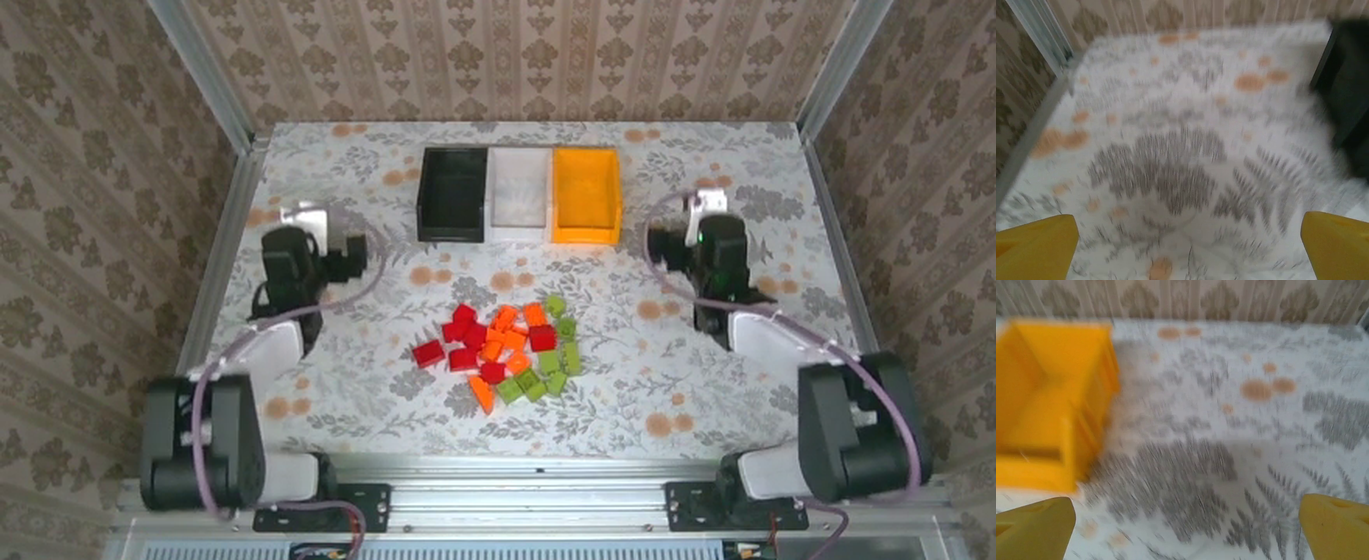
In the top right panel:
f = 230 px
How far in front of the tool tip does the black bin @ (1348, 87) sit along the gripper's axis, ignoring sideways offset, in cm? approximately 15.2 centimetres
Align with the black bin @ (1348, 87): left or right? right
